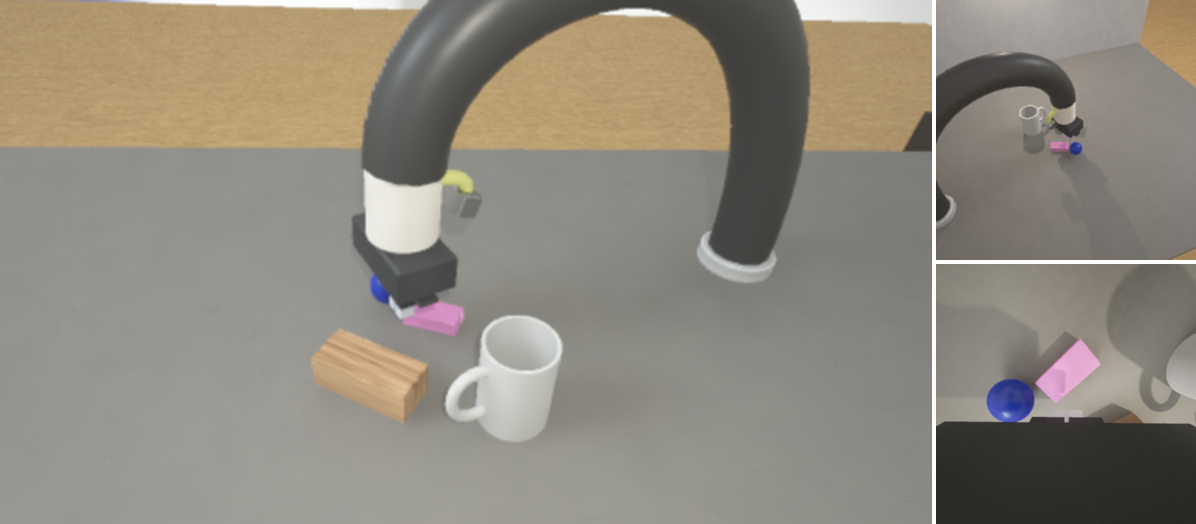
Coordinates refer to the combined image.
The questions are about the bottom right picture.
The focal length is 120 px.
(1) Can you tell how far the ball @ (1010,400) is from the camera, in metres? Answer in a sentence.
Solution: The estimated depth of the ball @ (1010,400) from the camera is 0.101 metres.
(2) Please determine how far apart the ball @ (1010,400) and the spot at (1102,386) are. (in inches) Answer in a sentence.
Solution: The distance from the ball @ (1010,400) to the spot at (1102,386) is 3.7 inches.
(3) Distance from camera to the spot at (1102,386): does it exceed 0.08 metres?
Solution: yes
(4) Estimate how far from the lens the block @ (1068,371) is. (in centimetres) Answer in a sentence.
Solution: Measured from the camera, the block @ (1068,371) is 11.5 centimetres away.
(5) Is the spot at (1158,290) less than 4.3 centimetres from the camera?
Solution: no
